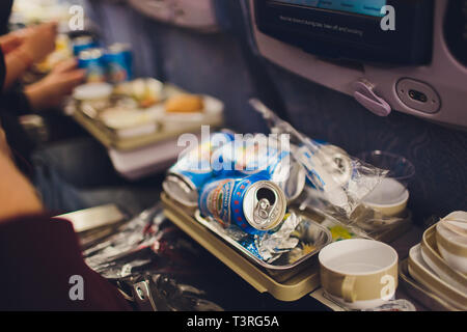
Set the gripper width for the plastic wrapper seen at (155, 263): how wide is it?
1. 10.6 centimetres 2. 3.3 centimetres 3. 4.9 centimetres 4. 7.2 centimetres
1. 10.6 centimetres
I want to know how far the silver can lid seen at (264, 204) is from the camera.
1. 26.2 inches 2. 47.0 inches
1. 26.2 inches
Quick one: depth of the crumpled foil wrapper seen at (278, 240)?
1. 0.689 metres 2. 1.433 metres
1. 0.689 metres
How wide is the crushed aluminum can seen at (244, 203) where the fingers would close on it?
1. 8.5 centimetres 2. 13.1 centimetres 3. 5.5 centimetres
3. 5.5 centimetres
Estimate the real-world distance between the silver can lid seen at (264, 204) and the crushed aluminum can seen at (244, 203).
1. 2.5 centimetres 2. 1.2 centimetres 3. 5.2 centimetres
1. 2.5 centimetres
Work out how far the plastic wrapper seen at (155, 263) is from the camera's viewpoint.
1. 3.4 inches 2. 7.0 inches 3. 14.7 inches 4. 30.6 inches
4. 30.6 inches
